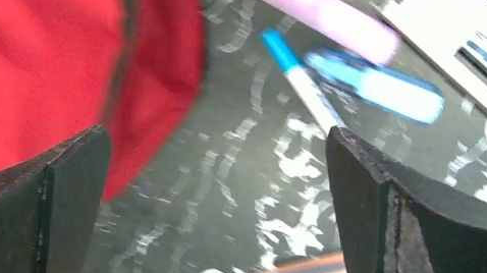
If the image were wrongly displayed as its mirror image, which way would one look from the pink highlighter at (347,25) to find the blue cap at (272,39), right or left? right
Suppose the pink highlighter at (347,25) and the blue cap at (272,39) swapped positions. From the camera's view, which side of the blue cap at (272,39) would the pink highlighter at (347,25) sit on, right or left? left
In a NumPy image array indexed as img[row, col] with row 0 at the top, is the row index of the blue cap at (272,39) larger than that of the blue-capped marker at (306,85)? no
